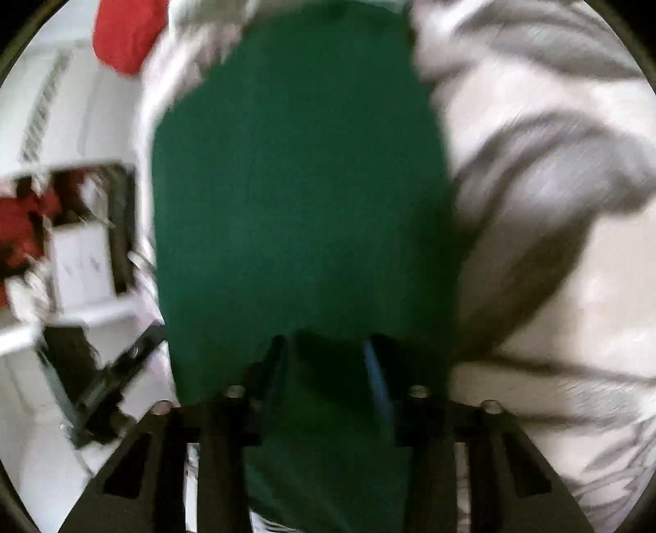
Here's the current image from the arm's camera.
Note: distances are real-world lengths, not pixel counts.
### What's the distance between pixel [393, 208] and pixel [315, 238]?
Roughly 4 cm.

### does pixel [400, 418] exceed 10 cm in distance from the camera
No.

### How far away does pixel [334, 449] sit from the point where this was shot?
Roughly 14 cm.

